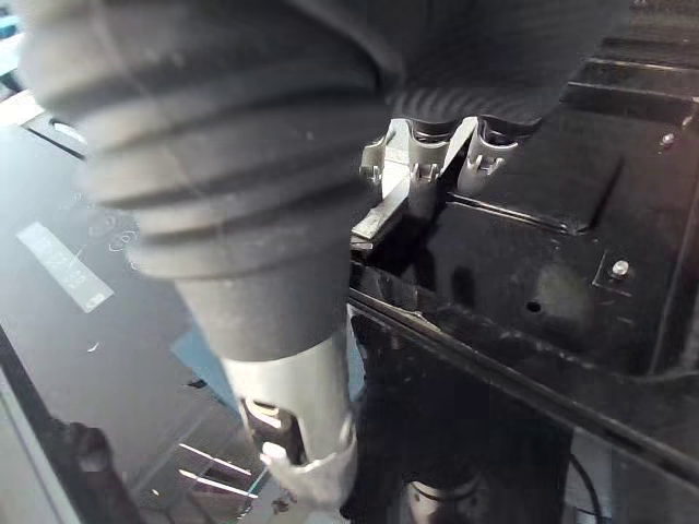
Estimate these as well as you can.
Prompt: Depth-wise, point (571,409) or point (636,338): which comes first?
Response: Point (571,409).

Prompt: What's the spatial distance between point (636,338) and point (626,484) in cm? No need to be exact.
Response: It's about 5 centimeters.

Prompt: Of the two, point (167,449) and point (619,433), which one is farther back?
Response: Point (167,449) sits farther back.

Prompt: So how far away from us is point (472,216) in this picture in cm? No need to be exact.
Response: Estimated at 15 centimeters.

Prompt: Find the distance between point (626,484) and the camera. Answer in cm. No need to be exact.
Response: About 9 centimeters.

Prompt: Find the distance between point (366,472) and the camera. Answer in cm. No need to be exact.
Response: Depth: 11 centimeters.

